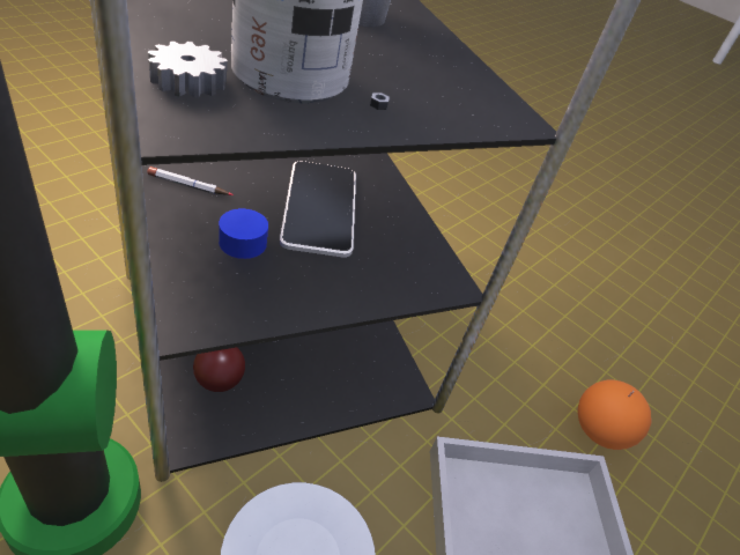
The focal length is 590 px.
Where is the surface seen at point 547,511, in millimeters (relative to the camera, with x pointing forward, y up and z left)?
(640, -256, -194)

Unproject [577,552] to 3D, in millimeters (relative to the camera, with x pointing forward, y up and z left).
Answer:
(613, -288, -217)

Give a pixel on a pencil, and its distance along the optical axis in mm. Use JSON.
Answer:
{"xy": [186, 182], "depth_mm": 621}

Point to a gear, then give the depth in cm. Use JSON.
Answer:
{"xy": [187, 69], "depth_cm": 39.2}

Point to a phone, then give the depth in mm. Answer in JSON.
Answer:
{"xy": [319, 209], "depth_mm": 627}

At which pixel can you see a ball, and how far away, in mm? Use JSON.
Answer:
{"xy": [219, 369], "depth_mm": 631}

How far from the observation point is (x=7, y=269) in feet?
1.003

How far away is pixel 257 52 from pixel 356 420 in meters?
0.427

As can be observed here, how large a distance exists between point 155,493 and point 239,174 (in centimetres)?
34.6

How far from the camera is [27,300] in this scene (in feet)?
1.074

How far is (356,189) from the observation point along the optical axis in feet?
2.236

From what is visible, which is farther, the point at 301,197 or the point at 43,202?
the point at 43,202

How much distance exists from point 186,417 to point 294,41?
1.397 feet

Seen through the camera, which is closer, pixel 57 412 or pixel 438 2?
pixel 57 412

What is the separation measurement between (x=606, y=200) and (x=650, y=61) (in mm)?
913

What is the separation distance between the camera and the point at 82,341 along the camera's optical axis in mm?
415

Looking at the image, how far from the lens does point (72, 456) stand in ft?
1.477

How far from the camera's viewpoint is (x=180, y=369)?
67.9 centimetres

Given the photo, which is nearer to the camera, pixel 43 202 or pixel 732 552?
pixel 732 552

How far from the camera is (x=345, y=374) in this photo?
0.719m

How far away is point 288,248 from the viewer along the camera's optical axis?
58.1 cm
